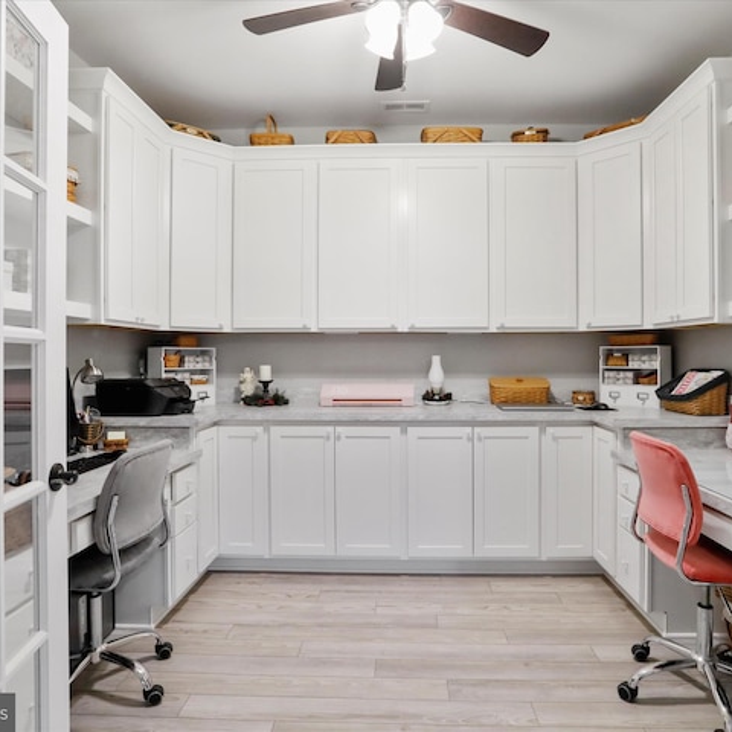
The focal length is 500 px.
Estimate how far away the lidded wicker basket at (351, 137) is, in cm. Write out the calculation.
Edge pixels: (324, 137), (376, 136)
Actual size ~ 32.3 cm
Size in the image = sqrt((376 - 324)**2 + (137 - 136)**2) = 52 px
Distance from the camera = focal length * actual size / size in the image = 500 * 32.3 / 52 = 310.6 cm
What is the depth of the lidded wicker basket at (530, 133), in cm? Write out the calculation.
Edge pixels: (511, 134), (549, 134)
Actual size ~ 24.2 cm
Size in the image = 549 - 511 = 38 px
Distance from the camera = focal length * actual size / size in the image = 500 * 24.2 / 38 = 318.4 cm
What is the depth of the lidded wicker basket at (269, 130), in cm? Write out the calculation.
Edge pixels: (248, 137), (294, 138)
Actual size ~ 29.0 cm
Size in the image = sqrt((294 - 248)**2 + (138 - 137)**2) = 46 px
Distance from the camera = focal length * actual size / size in the image = 500 * 29.0 / 46 = 315.2 cm
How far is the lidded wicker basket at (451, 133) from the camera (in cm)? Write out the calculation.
Edge pixels: (420, 135), (482, 134)
Actual size ~ 39.0 cm
Size in the image = sqrt((482 - 420)**2 + (135 - 134)**2) = 62 px
Distance from the camera = focal length * actual size / size in the image = 500 * 39.0 / 62 = 314.5 cm
